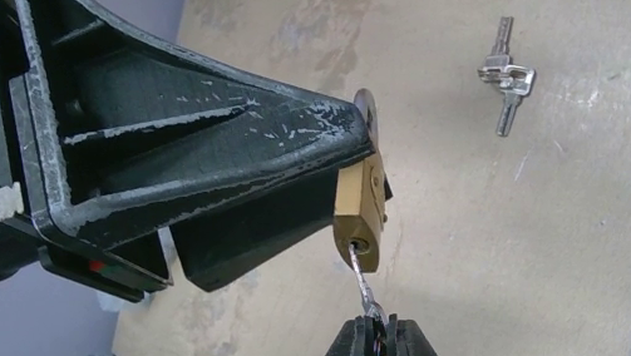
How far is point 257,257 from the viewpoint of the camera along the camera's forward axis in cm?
20.0

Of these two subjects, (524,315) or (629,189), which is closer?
(629,189)

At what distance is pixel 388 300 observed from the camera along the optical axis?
353 mm

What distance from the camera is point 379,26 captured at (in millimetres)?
413

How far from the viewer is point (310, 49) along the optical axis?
0.470 meters

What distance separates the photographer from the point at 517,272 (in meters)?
0.289

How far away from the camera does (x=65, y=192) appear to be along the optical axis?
0.143m

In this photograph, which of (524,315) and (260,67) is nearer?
(524,315)

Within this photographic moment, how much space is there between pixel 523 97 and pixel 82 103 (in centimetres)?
23.4

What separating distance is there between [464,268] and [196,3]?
18.25 inches

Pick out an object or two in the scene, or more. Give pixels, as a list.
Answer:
- key (365, 286)

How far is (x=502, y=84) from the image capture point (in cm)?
31.8

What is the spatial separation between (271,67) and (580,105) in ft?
0.968

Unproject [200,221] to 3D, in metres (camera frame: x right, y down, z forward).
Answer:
(-0.040, 0.015, 0.196)

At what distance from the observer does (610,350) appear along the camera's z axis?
0.243 m

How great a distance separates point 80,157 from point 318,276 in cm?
27.3

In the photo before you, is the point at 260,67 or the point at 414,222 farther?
the point at 260,67

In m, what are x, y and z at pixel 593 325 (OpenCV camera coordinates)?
(0.139, 0.073, 0.251)
